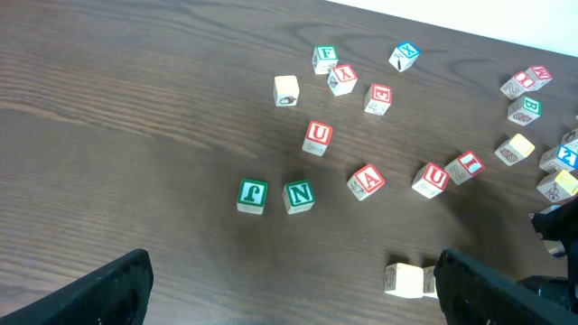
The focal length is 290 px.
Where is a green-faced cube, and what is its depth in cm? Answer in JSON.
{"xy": [251, 198], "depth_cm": 32.6}
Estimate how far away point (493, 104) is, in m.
0.48
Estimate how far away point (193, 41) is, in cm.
45.4
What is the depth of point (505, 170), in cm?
42.8
